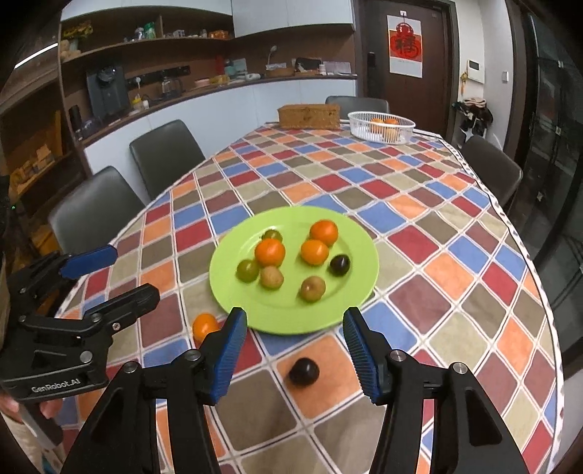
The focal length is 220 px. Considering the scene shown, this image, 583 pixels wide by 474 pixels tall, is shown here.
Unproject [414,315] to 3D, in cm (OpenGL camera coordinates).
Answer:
(13.9, -7.5, -22.9)

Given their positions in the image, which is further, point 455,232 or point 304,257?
point 455,232

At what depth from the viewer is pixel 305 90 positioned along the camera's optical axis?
153.1cm

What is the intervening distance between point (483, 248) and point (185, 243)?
52.5cm

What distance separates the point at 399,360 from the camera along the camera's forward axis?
2.88 inches

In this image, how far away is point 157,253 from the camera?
34.7cm

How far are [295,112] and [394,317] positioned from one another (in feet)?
2.832

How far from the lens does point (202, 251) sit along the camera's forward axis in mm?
338

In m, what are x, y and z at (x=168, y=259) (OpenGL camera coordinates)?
(-0.211, -0.014, -0.333)

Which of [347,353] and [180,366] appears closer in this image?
[180,366]

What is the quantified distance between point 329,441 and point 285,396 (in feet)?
0.206

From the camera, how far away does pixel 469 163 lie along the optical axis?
1.815 feet

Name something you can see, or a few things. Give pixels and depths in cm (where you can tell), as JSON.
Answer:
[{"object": "loose dark plum", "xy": [304, 371], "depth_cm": 18.1}, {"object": "wicker box", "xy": [309, 115], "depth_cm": 79.3}, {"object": "white basket", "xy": [380, 125], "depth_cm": 60.6}, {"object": "green plate", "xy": [348, 302]}]

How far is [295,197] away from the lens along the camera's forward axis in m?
0.429

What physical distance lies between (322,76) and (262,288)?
6.152 ft

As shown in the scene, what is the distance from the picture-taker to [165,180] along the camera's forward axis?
90.4 centimetres

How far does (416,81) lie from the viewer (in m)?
1.465

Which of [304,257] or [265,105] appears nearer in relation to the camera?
[304,257]
